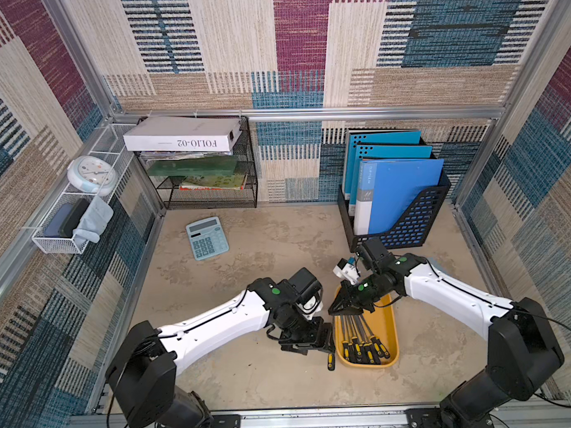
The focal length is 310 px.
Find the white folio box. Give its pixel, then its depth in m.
(198, 133), 0.818 m
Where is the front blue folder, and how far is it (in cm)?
(387, 189), 94.0 cm
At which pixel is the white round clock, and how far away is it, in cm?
(93, 174), 76.3 cm
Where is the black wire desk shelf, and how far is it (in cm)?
(186, 159), 82.0 cm
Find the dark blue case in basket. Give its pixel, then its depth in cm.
(66, 216), 66.5 cm
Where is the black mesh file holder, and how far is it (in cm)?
(409, 226), 100.8 cm
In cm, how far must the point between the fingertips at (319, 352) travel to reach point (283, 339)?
10.9
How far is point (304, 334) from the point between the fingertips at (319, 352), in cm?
11.2
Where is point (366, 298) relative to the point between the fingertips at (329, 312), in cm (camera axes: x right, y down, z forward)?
7.9, -5.5, -8.2
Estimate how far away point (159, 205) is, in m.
1.232
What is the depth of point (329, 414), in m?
0.785
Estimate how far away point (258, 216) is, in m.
1.204
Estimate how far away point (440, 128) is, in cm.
102.9
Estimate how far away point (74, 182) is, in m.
0.733
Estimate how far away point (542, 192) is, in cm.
84.8
